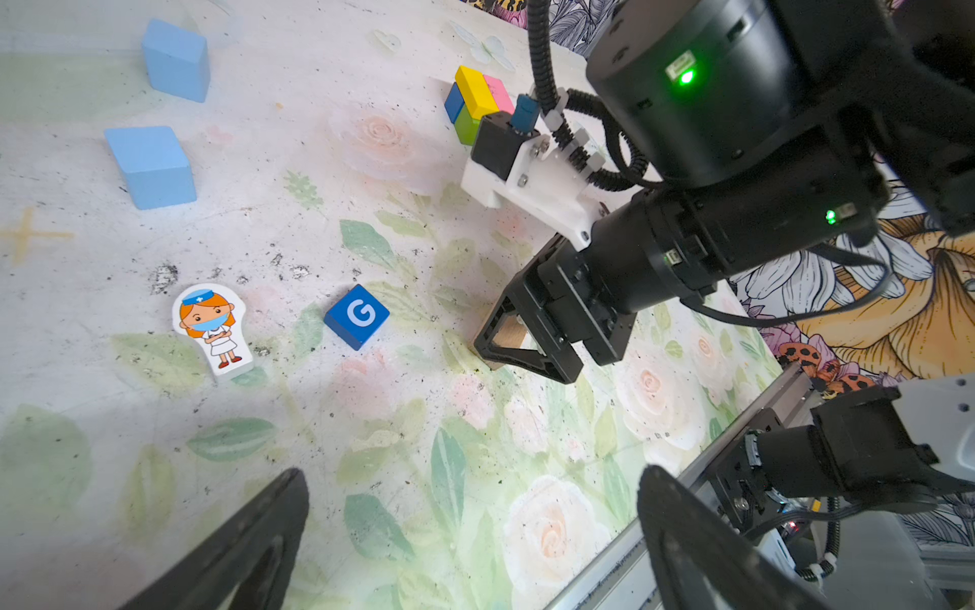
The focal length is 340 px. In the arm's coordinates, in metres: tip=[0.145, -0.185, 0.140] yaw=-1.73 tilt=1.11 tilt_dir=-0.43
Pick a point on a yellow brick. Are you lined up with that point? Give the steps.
Yellow brick: pixel (479, 100)
Spot straight below the gripper: (358, 514)
Error right in the picture ≈ 0.054 m
Error up in the picture ≈ 0.352 m
Picture right, in the arm's axes = (cos(yaw), sin(yaw)) = (cos(-1.73), sin(-1.73)) = (-0.159, -0.987)
Picture up, in the arm's axes = (-sin(yaw), cos(yaw)) = (0.987, -0.159)
Move = error right * picture right + error up * picture up = 0.054 * (-0.159, -0.987) + 0.352 * (0.987, -0.159) = (0.339, -0.109) m
Target = tip + move = (0.145, -0.185) + (0.339, -0.109) = (0.484, -0.294) m
Length of the move = sqrt(0.339^2 + (-0.109)^2) = 0.356 m
Lined up (within 0.02 m)? 0.356 >= 0.02, so no
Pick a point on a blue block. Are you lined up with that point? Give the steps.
Blue block: pixel (154, 163)
Spot straight below the gripper: (358, 514)
Error right in the picture ≈ -0.146 m
Error up in the picture ≈ 0.155 m
Picture right, in the arm's axes = (cos(yaw), sin(yaw)) = (cos(-1.73), sin(-1.73)) = (-0.159, -0.987)
Picture up, in the arm's axes = (-sin(yaw), cos(yaw)) = (0.987, -0.159)
Move = error right * picture right + error up * picture up = -0.146 * (-0.159, -0.987) + 0.155 * (0.987, -0.159) = (0.176, 0.119) m
Target = tip + move = (0.145, -0.185) + (0.176, 0.119) = (0.321, -0.066) m
Length of the move = sqrt(0.176^2 + 0.119^2) = 0.212 m
Lined up (within 0.02 m)? 0.212 >= 0.02, so no
